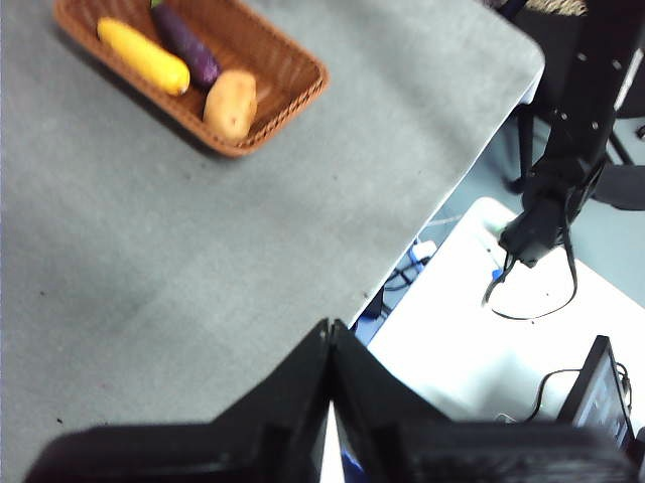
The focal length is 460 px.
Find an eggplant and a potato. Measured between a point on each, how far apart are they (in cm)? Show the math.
Eggplant: pixel (179, 40), depth ≈ 58.4 cm
Potato: pixel (232, 101), depth ≈ 52.9 cm
Offset across the image ≈ 12.1 cm
Depth offset = 58.4 − 52.9 = 5.5 cm
Straight-line distance = √(offset across the image² + depth offset²) = √(12.1² + 5.5²) = 13.3 cm
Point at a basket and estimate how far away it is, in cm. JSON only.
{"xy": [292, 77], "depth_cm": 61.4}
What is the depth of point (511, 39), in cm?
82.9
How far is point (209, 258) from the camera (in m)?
0.503
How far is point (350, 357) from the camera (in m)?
0.105
